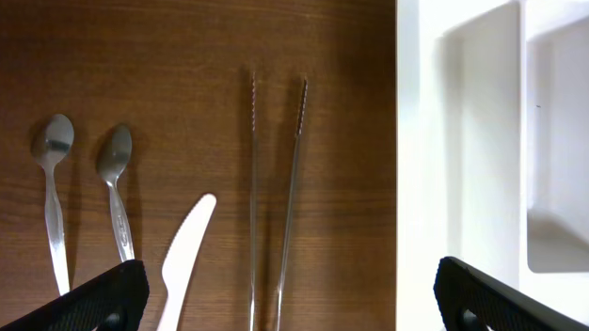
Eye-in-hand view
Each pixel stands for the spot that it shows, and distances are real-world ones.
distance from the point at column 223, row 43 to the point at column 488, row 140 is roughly 22.1 cm
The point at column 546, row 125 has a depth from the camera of 26.3 cm.
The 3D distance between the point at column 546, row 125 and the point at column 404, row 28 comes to 16.6 cm.
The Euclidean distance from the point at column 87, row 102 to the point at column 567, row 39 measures 38.8 cm.
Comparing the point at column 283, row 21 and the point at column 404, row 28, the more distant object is the point at column 283, row 21.
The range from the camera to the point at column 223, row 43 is 24.4 cm.
